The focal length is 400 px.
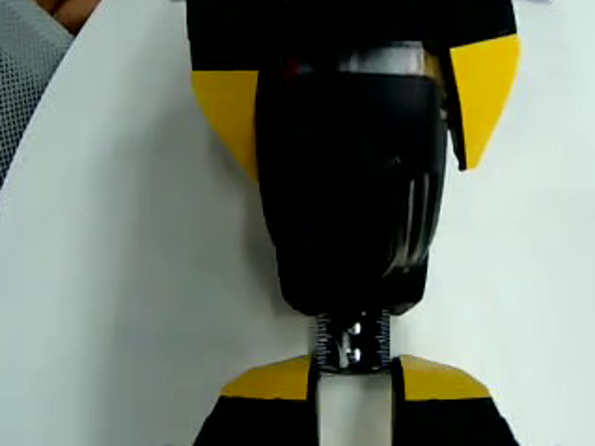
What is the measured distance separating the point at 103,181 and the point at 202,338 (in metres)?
0.091

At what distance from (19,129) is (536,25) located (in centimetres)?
34.3

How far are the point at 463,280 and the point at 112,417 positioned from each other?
14.5 centimetres

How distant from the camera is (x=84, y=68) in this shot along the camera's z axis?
21.5 centimetres

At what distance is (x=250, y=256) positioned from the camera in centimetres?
14.9

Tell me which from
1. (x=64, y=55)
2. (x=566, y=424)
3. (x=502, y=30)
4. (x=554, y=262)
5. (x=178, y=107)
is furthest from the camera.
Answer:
(x=64, y=55)

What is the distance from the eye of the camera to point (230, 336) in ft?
0.454

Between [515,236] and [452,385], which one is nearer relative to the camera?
[452,385]

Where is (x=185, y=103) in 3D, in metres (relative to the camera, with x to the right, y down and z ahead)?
(-0.058, -0.058, 0.186)

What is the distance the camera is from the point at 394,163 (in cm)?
7.2

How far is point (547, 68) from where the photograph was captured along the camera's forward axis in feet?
0.535

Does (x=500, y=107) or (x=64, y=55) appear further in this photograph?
(x=64, y=55)

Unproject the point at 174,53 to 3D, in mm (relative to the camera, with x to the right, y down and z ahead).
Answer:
(-74, -94, 204)

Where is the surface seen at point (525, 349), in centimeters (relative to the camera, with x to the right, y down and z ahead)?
(7.8, 4.8, 11.8)

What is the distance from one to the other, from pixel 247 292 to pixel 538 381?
0.363 ft

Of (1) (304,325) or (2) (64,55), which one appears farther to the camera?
(2) (64,55)

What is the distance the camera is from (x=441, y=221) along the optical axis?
142mm

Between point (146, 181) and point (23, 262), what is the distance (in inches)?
3.22

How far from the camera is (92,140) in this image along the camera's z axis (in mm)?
187

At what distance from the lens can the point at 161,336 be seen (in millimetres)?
142

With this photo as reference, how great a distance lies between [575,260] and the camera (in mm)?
126

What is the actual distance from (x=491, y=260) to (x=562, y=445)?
78 mm

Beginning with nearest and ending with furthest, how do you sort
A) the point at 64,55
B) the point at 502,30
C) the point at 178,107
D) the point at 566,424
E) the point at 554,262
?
the point at 502,30 → the point at 566,424 → the point at 554,262 → the point at 178,107 → the point at 64,55
